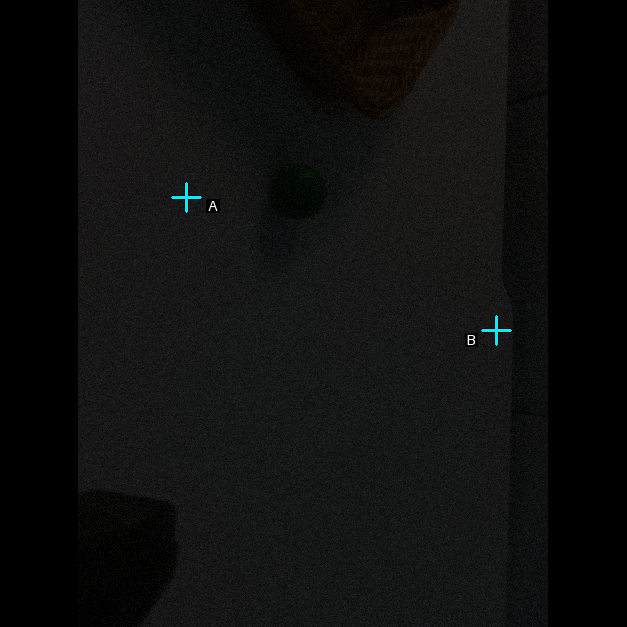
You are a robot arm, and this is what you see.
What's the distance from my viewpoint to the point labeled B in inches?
29.1 inches
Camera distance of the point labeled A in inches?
17.4 inches
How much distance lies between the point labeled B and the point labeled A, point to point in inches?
17.9 inches
